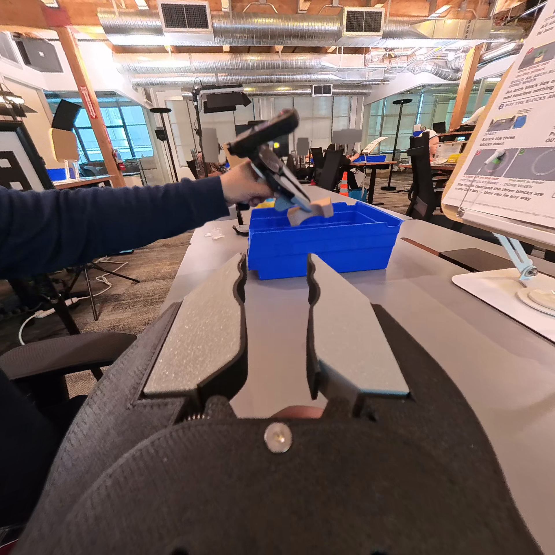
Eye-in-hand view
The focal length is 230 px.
Quick one: depth of the grey table located at (449, 335)?
=> 0.31m
Estimate the true distance between the white stand located at (510, 276) and the office chair located at (60, 357).
=> 0.81m
Looking at this photo, is the office chair located at (60, 357) or the surface at (443, 148) farther from where the picture was taken?
=> The surface at (443, 148)
How much distance separates the camera from the arch block located at (320, 207)?
=> 0.47m
